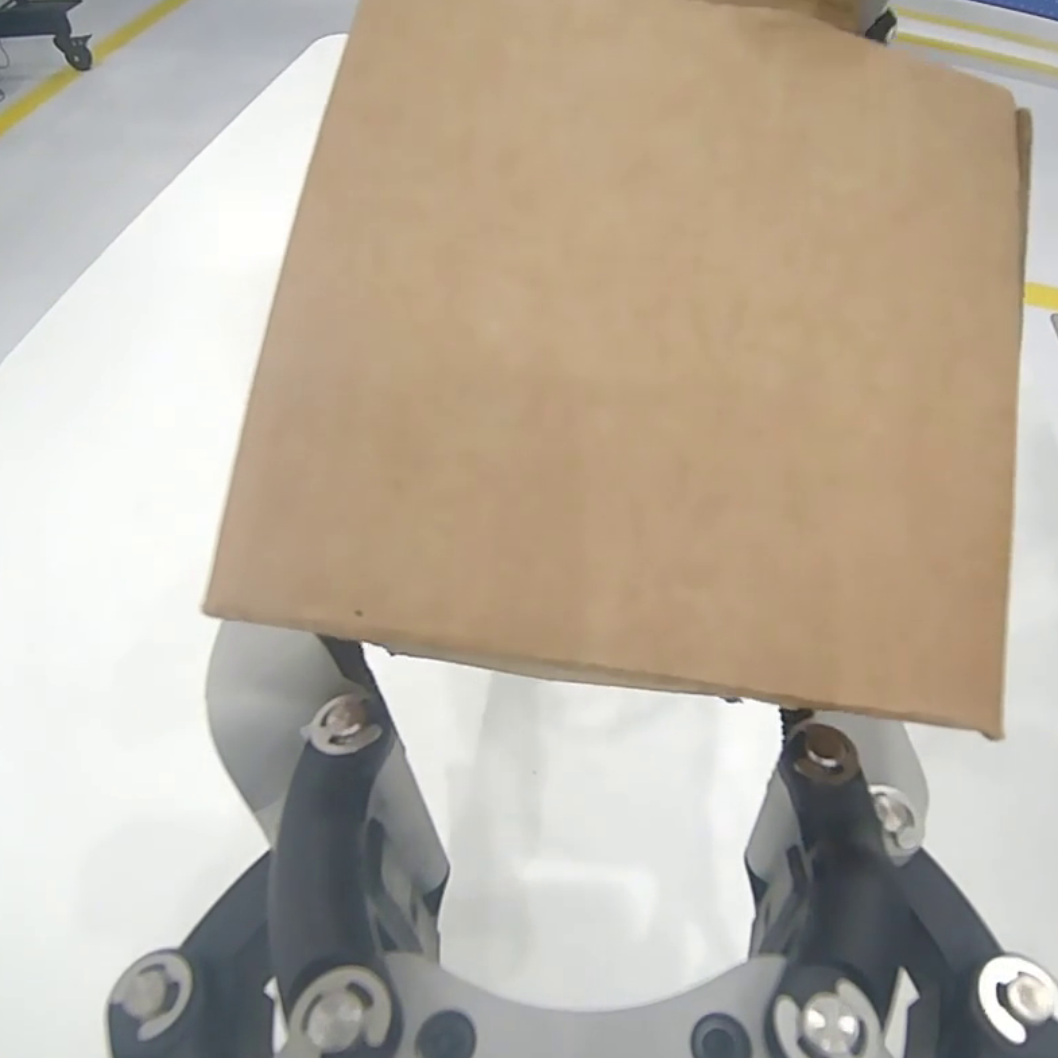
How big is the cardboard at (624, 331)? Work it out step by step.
Physical size ~ 9.1 cm
Edges: (283, 268), (1016, 405)
Size in the image = sqrt((1016 - 283)**2 + (405 - 268)**2) = 746 px
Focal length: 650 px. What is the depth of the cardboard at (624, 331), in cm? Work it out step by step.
Distance from the camera = focal length * physical size / size in the image = 650 * 9.1 / 746 = 7.9 cm
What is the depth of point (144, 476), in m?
0.299
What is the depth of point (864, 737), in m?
0.099
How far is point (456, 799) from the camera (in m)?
0.235
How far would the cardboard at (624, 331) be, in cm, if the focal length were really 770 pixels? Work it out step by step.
Distance from the camera = focal length * physical size / size in the image = 770 * 9.1 / 746 = 9.4 cm
